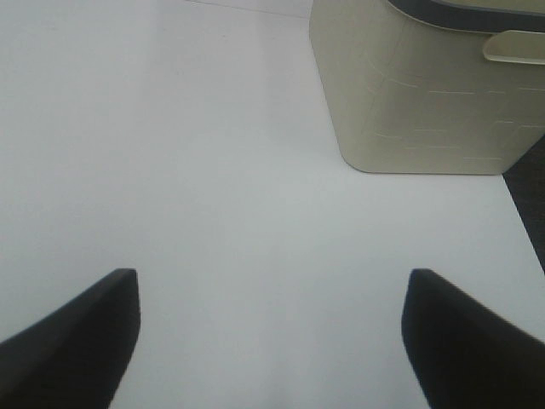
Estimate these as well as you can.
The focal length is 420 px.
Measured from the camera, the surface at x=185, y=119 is 50.8 centimeters away.
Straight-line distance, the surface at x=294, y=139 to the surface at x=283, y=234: 13.8 centimeters.
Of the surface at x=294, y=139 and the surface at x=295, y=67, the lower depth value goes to the surface at x=294, y=139.
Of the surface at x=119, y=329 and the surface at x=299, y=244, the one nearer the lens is the surface at x=119, y=329.
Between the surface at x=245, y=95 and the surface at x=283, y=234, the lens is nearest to the surface at x=283, y=234.
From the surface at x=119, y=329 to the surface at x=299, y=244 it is 32.5 centimeters.
